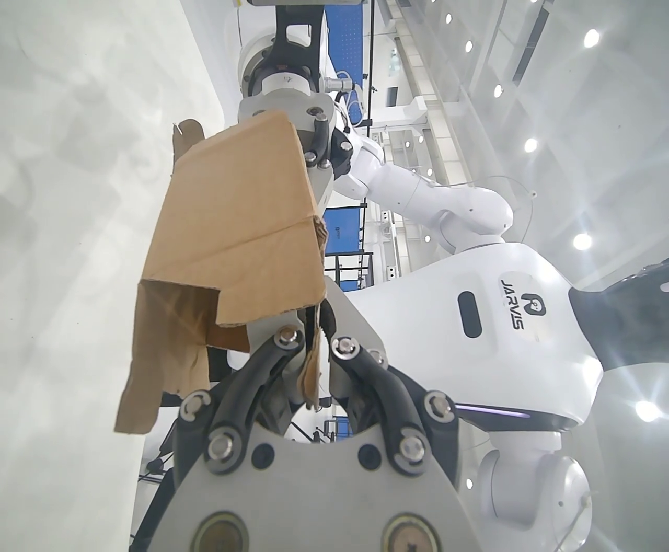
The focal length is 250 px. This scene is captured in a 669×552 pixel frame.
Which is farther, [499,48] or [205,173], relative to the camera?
[499,48]

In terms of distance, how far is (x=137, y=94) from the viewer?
0.308 m

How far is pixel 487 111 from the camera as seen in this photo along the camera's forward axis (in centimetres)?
429.7

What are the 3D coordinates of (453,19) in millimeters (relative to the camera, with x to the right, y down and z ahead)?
(2677, -5211, 4539)

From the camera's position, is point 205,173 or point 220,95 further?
point 220,95

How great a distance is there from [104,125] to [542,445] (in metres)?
0.683

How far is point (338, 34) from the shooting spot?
7.235 feet

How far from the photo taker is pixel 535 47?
322.4 cm

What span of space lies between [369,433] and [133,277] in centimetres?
35.0

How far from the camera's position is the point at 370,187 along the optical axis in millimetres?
524

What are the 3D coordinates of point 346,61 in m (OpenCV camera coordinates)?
(0.263, -2.187, 2.397)

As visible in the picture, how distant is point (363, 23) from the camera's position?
2.154 m

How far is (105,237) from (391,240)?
5589mm

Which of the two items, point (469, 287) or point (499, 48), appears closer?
point (469, 287)

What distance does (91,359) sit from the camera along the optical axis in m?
0.244

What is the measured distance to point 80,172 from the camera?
236mm

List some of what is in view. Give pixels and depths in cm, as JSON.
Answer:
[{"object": "carton", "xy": [241, 224], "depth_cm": 9.8}]

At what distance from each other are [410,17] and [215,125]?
7930 mm
